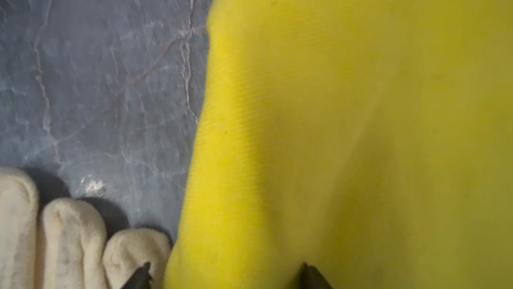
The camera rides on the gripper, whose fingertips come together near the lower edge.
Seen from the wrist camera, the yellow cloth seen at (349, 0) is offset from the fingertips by 4.3 cm right.
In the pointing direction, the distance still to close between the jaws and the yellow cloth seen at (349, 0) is 3.7 cm.
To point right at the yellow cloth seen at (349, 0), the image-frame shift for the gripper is up.
